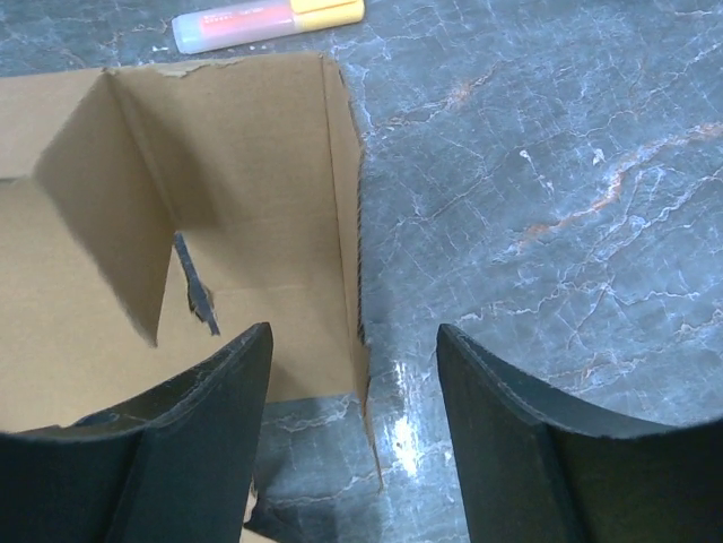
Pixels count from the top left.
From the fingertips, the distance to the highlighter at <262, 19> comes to 8.6 inches.
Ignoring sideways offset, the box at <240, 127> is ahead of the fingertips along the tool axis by 1.7 inches.
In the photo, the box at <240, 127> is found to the left of the gripper.
